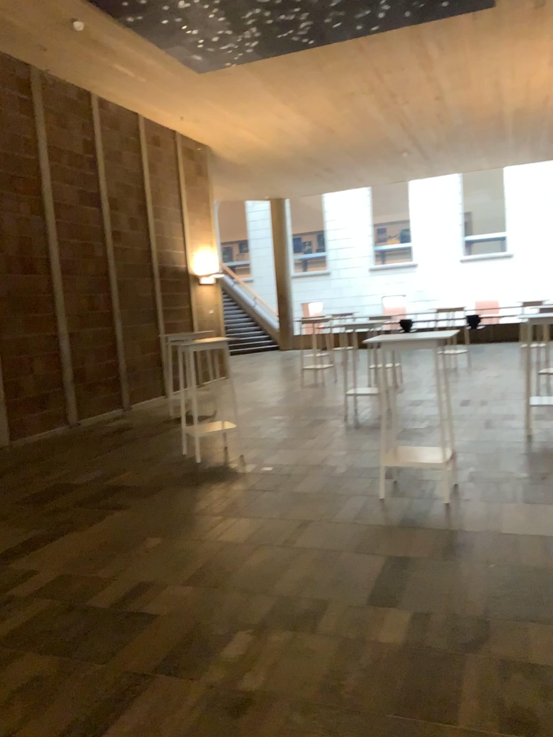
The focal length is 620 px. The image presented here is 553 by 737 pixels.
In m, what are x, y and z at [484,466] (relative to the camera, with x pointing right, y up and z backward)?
(1.66, -0.80, -4.95)

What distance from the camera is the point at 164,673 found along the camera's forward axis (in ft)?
8.25

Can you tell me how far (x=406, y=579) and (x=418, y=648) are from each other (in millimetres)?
640

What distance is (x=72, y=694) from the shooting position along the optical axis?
243cm

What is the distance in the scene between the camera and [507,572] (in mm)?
3186

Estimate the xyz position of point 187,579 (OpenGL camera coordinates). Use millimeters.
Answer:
(-495, -1162, -3373)

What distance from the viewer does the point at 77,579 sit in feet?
11.5

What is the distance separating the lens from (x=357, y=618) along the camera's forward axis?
282 cm

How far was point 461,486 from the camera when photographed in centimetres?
458

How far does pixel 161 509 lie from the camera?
457 cm

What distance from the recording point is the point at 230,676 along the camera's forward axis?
8.09 feet

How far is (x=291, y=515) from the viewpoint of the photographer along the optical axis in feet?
14.0

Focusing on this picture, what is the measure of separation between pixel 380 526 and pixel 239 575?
105cm

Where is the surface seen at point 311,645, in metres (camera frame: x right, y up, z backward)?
(0.14, -1.19, -2.63)
